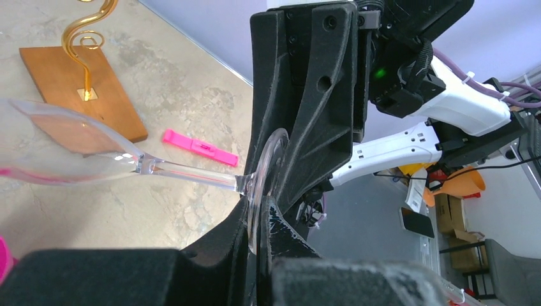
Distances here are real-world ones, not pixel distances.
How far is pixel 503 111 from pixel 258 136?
382 mm

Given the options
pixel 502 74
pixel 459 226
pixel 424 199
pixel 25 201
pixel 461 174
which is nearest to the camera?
pixel 25 201

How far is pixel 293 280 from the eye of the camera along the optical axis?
0.106 ft

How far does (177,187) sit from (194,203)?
0.140 ft

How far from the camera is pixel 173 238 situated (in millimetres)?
466

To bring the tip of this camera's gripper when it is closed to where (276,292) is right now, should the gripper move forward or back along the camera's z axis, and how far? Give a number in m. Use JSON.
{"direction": "back", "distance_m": 0.116}

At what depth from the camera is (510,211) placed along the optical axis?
2199mm

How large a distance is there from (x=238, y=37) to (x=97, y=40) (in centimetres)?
31.5

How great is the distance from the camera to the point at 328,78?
6.14 inches

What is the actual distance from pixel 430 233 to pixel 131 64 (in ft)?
3.076

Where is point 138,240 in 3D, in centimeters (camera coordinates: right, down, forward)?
(-21.7, 13.6, 43.6)

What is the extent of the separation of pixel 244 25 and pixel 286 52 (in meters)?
0.568

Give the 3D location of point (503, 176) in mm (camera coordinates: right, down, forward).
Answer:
(2034, 189, 2407)

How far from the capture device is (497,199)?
2.336 m

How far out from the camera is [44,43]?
19.52 inches

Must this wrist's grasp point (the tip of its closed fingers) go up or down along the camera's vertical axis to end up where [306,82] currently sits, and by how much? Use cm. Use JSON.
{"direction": "up", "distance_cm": 6.7}

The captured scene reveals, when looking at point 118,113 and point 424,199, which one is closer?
point 118,113

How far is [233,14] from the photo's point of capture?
666 millimetres

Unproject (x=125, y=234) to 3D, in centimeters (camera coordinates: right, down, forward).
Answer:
(-23.5, 12.5, 43.0)

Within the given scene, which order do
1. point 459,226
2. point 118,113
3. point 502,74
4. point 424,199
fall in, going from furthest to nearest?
point 459,226 > point 424,199 > point 502,74 > point 118,113

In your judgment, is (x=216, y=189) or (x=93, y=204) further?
(x=216, y=189)

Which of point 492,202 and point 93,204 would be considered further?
point 492,202

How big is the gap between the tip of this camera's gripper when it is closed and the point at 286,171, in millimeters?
22

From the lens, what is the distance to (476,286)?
189.9 centimetres

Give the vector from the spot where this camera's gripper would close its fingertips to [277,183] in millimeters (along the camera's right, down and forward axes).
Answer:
(9, -9, 4)

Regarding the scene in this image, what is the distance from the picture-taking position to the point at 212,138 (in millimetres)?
600

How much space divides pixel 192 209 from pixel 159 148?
5.22 inches
